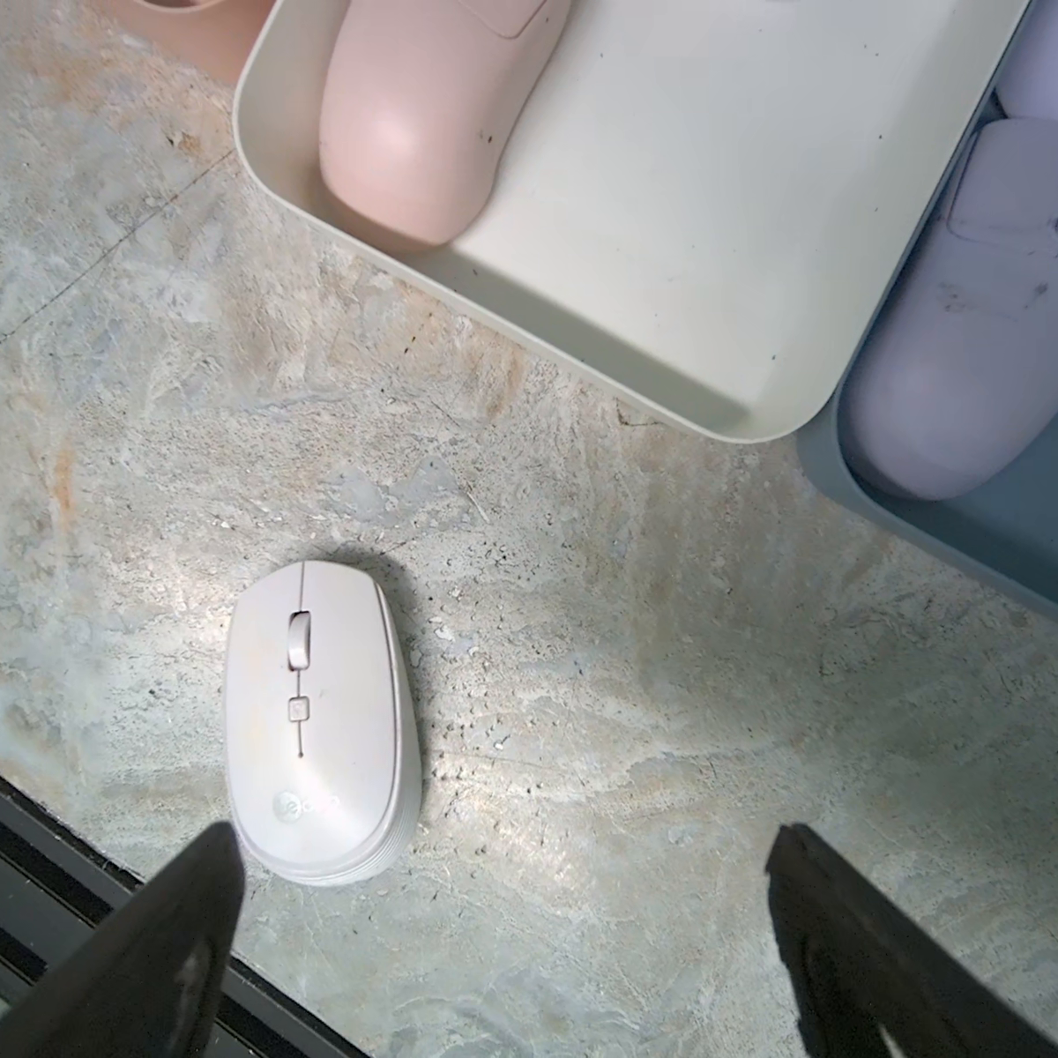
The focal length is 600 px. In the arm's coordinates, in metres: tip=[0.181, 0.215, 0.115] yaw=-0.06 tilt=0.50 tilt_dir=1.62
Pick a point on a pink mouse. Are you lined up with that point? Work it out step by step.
Pink mouse: at (433, 75)
Going straight down, the gripper lands at: (517, 693)
Error right in the picture: about -0.026 m
Error up in the picture: about 0.180 m
Picture right, in the arm's axes = (cos(yaw), sin(yaw)) = (cos(-0.06), sin(-0.06)) = (0.998, -0.060)
Picture up, in the arm's axes = (-sin(yaw), cos(yaw)) = (0.060, 0.998)
Move = error right * picture right + error up * picture up = -0.026 * (0.998, -0.060) + 0.180 * (0.060, 0.998) = (-0.015, 0.181) m
Target = tip + move = (0.181, 0.215) + (-0.015, 0.181) = (0.166, 0.396) m
Length of the move = sqrt((-0.015)^2 + 0.181^2) = 0.182 m
Lined up (within 0.02 m)? 0.182 >= 0.02, so no
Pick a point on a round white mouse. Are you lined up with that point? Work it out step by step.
Round white mouse: at (321, 736)
Going straight down, the gripper lands at: (517, 693)
Error right in the picture: about -0.060 m
Error up in the picture: about -0.007 m
Picture right, in the arm's axes = (cos(yaw), sin(yaw)) = (cos(-0.06), sin(-0.06)) = (0.998, -0.060)
Picture up, in the arm's axes = (-sin(yaw), cos(yaw)) = (0.060, 0.998)
Move = error right * picture right + error up * picture up = -0.060 * (0.998, -0.060) + (-0.007) * (0.060, 0.998) = (-0.060, -0.003) m
Target = tip + move = (0.181, 0.215) + (-0.060, -0.003) = (0.121, 0.212) m
Length of the move = sqrt((-0.060)^2 + (-0.003)^2) = 0.060 m
Lined up (within 0.02 m)? 0.060 >= 0.02, so no
